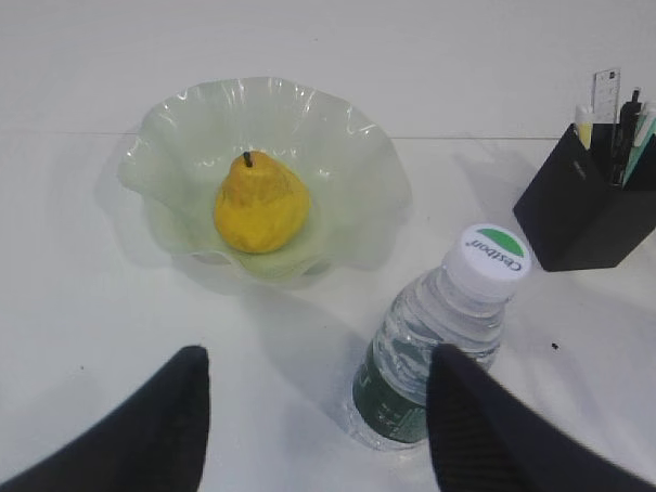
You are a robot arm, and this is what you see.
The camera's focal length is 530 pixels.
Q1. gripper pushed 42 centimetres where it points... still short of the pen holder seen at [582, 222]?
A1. no

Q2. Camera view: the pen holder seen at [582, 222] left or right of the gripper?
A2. Aligning the TCP with the pen holder seen at [582, 222] requires a shift to the right.

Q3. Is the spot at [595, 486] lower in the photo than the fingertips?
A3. Yes.

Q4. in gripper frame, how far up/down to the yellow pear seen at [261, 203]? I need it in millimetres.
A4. In gripper coordinates, the vertical correction needed to align with the yellow pear seen at [261, 203] is 33 millimetres down.

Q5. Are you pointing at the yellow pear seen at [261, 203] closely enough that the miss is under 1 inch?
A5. no

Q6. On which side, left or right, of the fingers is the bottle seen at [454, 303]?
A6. Measured against the claw, the bottle seen at [454, 303] lies right.

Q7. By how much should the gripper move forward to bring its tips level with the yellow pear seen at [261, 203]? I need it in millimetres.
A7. The along-axis distance from the fingertips to the yellow pear seen at [261, 203] works out to 260 millimetres.

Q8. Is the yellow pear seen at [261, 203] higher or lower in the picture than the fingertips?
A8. The yellow pear seen at [261, 203] is higher in the picture.

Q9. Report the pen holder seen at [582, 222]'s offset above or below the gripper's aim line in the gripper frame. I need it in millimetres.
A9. The up/down offset of the pen holder seen at [582, 222] from the tool axis, in the gripper's frame, is 58 millimetres down.

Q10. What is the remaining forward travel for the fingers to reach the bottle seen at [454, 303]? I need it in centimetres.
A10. Projected onto the approach axis, the distance from the fingertips to the bottle seen at [454, 303] comes to 11.2 centimetres.

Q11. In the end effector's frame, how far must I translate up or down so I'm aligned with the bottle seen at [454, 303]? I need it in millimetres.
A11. For the arm to point straight at the bottle seen at [454, 303], its up/down shift in the gripper's frame is 35 millimetres down.

